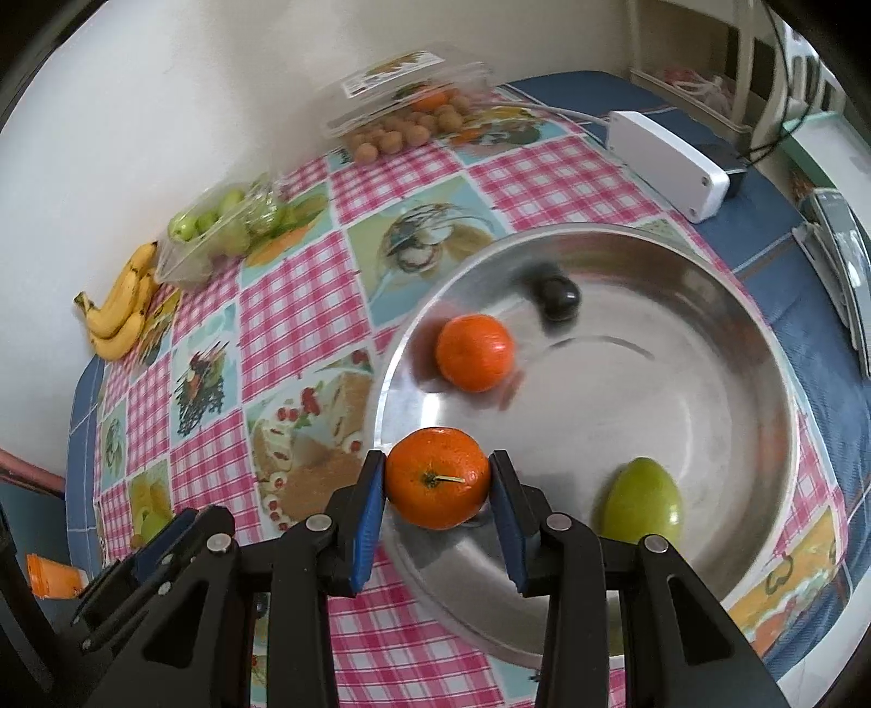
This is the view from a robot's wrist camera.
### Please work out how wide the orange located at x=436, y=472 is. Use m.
I'd put it at 0.035 m.

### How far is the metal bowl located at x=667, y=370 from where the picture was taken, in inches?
I'd estimate 6.1 in.

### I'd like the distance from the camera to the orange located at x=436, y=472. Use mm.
Around 103 mm.

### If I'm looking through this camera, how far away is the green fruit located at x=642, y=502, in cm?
The depth is 11.3 cm.

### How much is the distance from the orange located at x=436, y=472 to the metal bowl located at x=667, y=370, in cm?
Looks like 14.6 cm.

